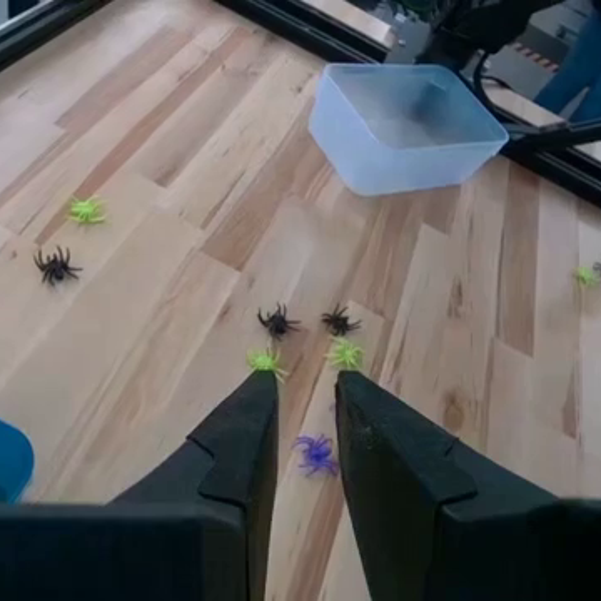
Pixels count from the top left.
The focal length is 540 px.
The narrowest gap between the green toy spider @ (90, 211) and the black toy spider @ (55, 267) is 1.3 inches.
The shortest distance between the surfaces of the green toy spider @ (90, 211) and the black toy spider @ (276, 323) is 5.5 inches.
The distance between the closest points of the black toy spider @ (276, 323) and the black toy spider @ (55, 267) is 5.3 inches.
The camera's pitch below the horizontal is 48°.
